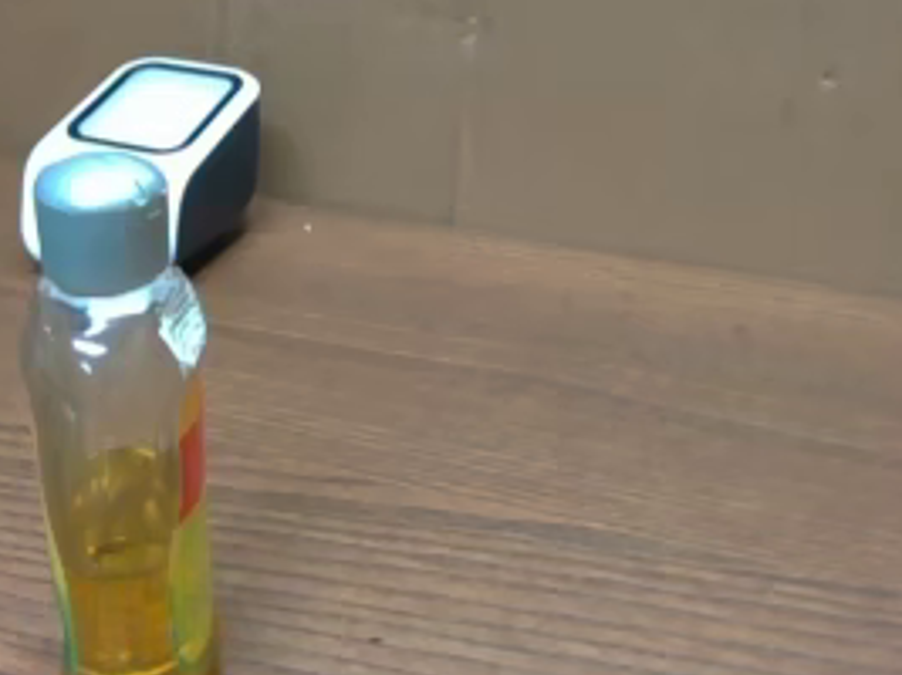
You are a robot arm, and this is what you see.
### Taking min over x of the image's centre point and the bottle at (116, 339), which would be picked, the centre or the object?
the object

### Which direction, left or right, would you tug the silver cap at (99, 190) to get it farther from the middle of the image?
left

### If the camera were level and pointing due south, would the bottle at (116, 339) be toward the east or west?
east

